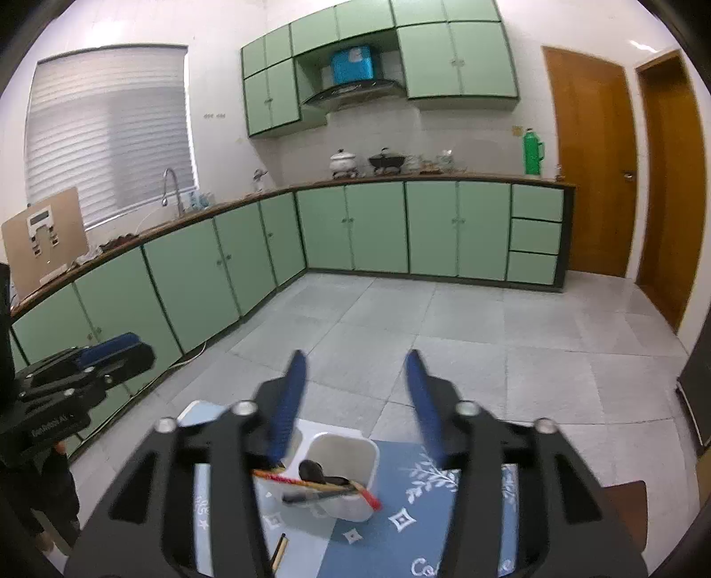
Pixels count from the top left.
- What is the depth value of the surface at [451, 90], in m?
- 1.40 m
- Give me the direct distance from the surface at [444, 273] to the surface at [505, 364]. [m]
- 0.96 m
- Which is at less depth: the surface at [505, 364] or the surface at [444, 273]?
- the surface at [505, 364]
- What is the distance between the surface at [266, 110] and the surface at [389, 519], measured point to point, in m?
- 2.75 m
